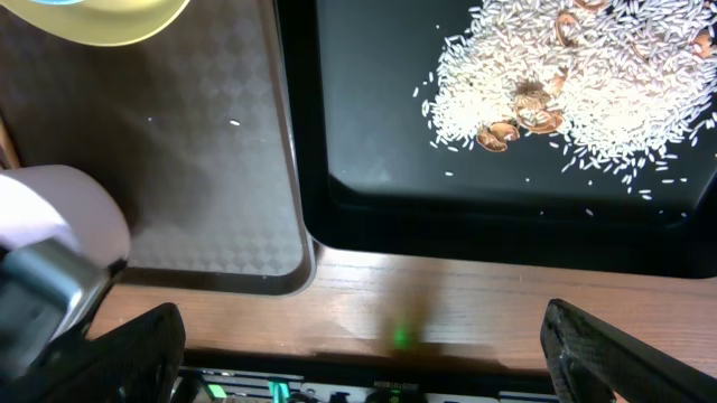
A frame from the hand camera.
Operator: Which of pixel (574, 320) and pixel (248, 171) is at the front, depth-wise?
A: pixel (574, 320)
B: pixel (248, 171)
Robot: A: pixel (574, 320)
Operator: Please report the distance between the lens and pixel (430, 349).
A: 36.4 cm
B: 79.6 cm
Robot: A: 36.4 cm
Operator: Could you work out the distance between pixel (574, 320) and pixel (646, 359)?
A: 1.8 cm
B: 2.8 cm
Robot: A: 1.8 cm
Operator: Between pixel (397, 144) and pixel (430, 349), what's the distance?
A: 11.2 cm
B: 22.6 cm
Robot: B: 22.6 cm
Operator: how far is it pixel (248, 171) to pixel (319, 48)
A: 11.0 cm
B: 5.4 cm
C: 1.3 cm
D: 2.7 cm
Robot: A: 11.0 cm
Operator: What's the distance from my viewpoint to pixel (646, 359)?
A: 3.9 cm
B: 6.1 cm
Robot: B: 6.1 cm
